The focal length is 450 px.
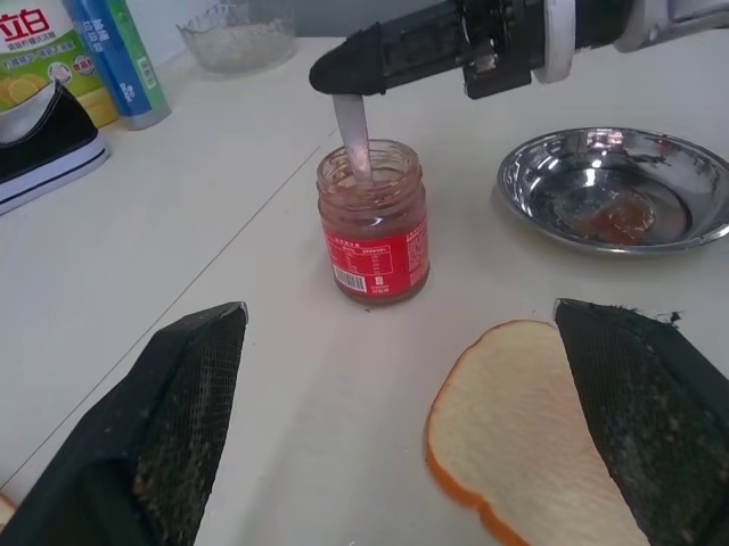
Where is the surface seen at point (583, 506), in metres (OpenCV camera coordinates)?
(0.080, 0.085, 0.164)

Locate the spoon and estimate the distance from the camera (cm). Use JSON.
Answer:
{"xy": [354, 133], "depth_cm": 22.0}

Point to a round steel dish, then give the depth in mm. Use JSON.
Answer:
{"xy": [685, 188], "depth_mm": 281}

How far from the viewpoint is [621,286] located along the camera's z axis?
24.5 cm

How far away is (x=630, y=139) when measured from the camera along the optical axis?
1.004 feet

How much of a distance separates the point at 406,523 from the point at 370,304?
0.115m

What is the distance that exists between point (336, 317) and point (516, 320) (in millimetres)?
98

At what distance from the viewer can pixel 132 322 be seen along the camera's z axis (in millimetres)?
281

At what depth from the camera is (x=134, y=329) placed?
0.276 m

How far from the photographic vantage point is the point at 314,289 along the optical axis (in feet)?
0.909

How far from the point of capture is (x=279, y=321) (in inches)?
10.34

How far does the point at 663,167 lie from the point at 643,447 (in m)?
0.288

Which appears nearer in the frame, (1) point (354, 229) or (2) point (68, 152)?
(1) point (354, 229)

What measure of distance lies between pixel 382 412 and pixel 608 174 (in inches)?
9.13

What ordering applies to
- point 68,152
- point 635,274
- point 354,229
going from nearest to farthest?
point 354,229, point 635,274, point 68,152

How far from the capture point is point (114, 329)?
0.279 m

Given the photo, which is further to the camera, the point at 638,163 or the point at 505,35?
the point at 638,163

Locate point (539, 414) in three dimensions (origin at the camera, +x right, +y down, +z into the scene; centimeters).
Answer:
(7.3, 5.8, 18.8)

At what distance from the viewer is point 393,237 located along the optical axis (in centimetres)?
22.3
